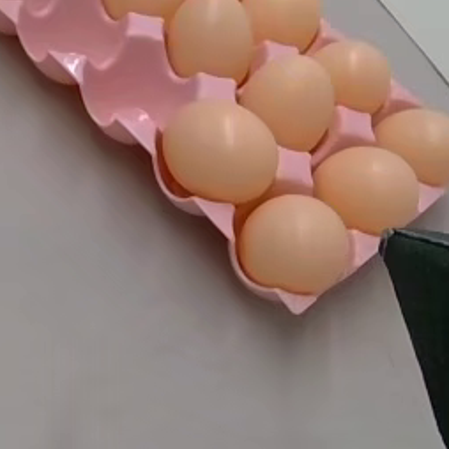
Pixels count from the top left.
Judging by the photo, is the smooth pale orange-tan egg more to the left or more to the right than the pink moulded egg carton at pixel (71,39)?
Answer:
right
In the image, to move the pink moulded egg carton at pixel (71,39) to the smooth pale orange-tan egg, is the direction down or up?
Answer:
down
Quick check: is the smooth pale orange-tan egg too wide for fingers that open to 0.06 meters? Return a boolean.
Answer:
false
